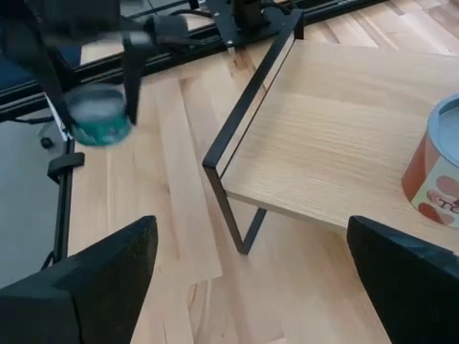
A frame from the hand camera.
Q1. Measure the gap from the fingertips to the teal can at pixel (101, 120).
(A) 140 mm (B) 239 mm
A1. B

